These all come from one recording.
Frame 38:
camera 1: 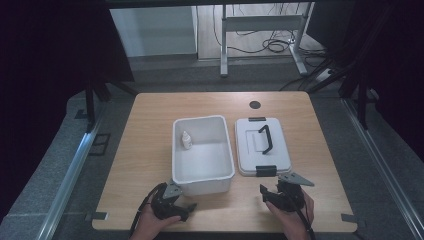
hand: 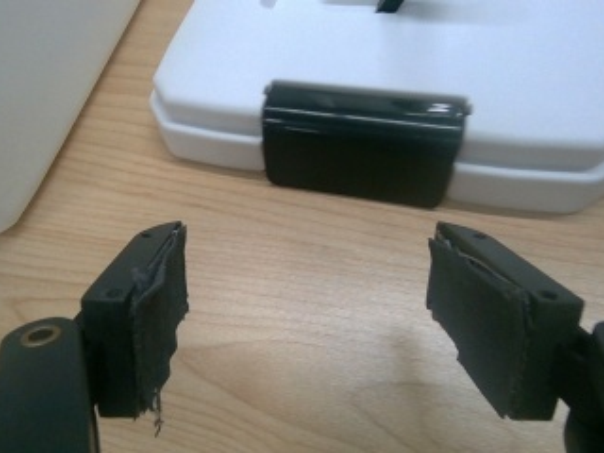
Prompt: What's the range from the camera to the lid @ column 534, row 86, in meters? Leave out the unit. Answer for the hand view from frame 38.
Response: 0.143

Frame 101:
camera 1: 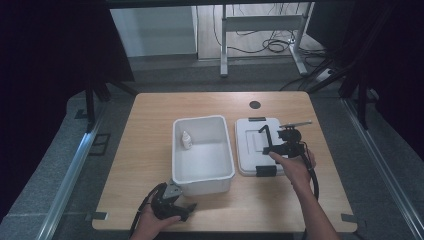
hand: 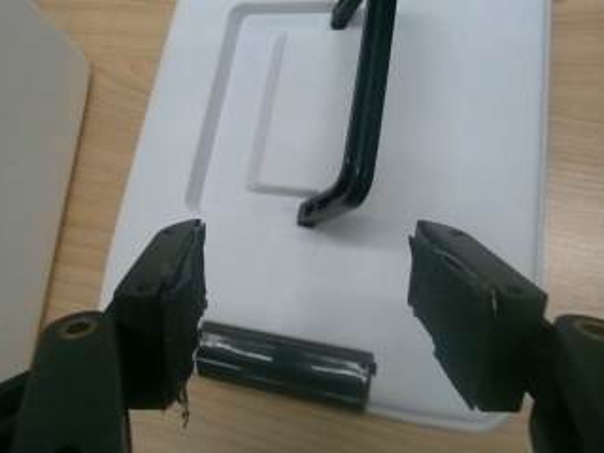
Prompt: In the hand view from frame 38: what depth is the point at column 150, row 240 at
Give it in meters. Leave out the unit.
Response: 0.085

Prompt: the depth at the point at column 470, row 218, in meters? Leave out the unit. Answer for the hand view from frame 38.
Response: 0.154

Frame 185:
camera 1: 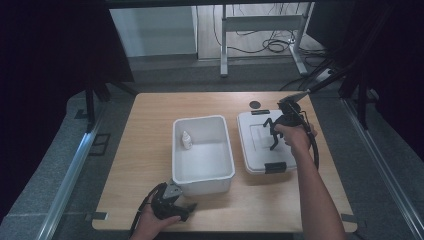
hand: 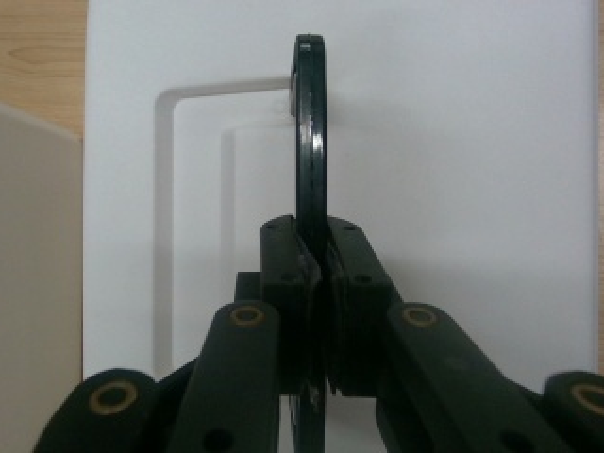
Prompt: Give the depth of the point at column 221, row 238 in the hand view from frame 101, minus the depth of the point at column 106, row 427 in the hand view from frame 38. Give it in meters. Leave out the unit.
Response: 0.048

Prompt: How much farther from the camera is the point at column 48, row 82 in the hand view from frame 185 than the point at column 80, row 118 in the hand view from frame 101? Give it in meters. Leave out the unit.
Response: 0.034

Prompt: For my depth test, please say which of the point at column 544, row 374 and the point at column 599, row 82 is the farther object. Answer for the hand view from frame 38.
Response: point at column 599, row 82

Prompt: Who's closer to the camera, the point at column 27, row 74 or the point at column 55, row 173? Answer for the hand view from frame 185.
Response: point at column 55, row 173

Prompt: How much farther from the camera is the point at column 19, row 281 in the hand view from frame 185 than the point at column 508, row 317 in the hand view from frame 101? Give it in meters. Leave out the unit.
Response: 0.125

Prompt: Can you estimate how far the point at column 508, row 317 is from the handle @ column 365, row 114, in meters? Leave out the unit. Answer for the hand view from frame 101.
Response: 0.081

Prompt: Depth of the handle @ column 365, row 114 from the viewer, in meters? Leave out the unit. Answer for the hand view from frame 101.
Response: 0.132

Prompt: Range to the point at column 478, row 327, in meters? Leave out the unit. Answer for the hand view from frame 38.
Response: 0.082

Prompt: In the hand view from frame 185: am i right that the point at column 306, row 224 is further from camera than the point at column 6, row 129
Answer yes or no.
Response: no

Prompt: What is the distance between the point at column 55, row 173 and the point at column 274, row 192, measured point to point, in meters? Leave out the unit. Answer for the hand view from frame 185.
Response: 0.128

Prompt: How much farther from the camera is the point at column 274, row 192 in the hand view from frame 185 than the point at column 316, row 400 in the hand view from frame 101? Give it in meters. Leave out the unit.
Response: 0.040

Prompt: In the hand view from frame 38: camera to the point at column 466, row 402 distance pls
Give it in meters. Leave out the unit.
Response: 0.124

